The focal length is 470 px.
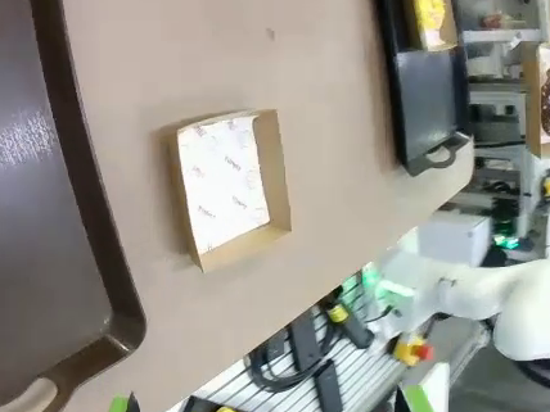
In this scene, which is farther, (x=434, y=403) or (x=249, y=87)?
(x=434, y=403)

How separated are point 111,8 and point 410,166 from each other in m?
0.521

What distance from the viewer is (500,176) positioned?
224.6 centimetres

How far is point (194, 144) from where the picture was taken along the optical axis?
455mm

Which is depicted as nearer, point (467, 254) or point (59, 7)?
point (59, 7)

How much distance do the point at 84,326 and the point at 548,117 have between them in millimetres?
549

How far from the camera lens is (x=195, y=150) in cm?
45.7

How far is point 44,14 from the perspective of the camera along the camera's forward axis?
12.55 inches

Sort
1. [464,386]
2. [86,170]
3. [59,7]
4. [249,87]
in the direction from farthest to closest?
[464,386], [249,87], [86,170], [59,7]

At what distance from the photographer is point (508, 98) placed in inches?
87.68

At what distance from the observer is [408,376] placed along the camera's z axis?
1.168 m

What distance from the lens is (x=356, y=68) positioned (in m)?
0.635

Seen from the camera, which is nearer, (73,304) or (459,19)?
(73,304)

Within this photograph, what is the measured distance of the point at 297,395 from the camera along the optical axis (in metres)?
0.846

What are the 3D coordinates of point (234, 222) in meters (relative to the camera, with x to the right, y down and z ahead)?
(-0.044, 0.018, 0.505)

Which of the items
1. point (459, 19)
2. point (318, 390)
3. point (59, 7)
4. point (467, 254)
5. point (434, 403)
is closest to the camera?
point (59, 7)

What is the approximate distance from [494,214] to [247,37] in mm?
2199

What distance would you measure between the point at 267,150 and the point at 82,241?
0.227 metres

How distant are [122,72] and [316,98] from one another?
0.875 feet

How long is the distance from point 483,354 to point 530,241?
6.059ft

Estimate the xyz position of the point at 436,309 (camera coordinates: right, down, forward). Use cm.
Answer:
(35.5, 22.4, 96.2)

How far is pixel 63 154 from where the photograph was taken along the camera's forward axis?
0.357 meters

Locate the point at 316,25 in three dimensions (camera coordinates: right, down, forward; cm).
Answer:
(5.2, -23.3, 56.7)
